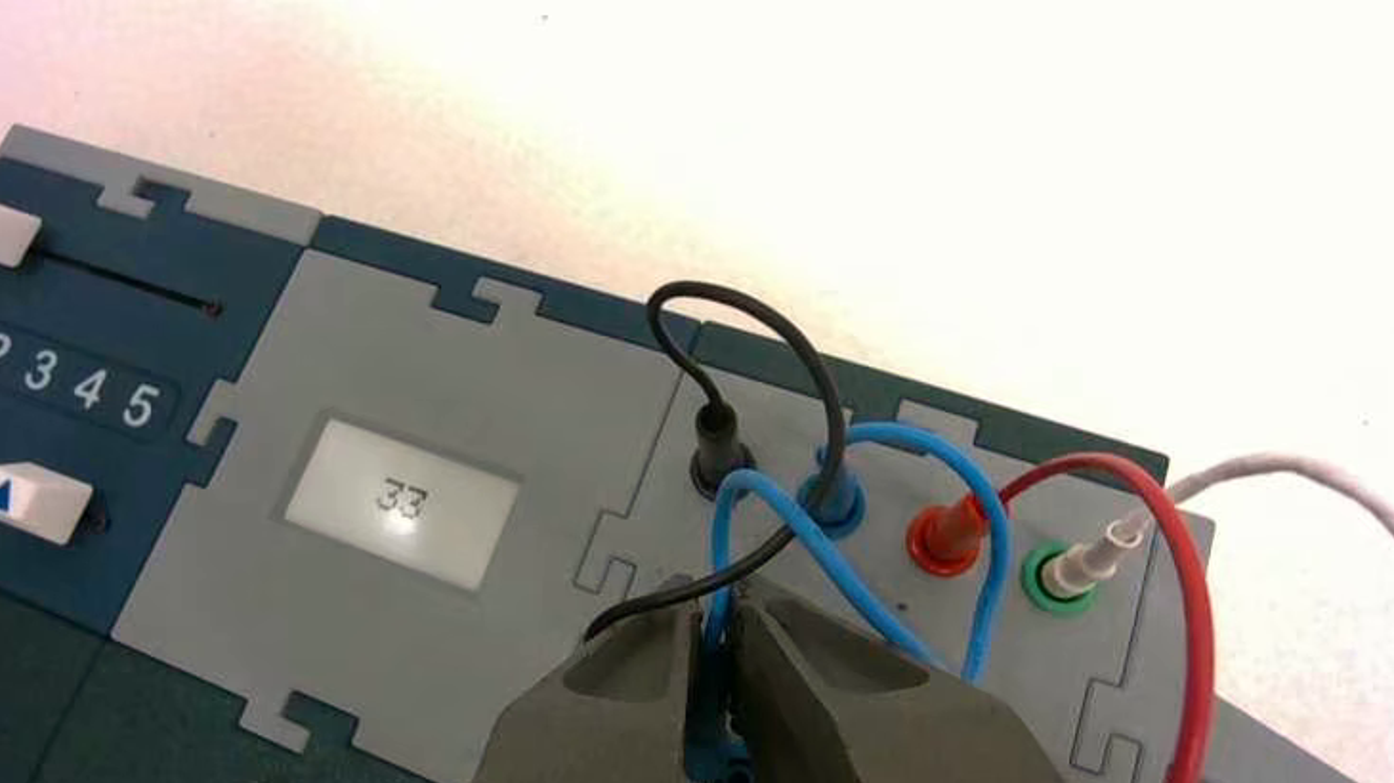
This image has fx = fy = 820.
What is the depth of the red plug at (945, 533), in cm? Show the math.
Actual span: about 1.4 cm
Edges: (938, 506), (957, 574)
Span in the image = sqrt((957 - 938)^2 + (574 - 506)^2) = 71 px
Depth = focal length * actual span / span in the image = 820 * 1.4 / 71 = 16.2 cm
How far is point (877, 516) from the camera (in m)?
0.167
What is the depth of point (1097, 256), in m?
0.272
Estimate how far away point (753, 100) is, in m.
0.304
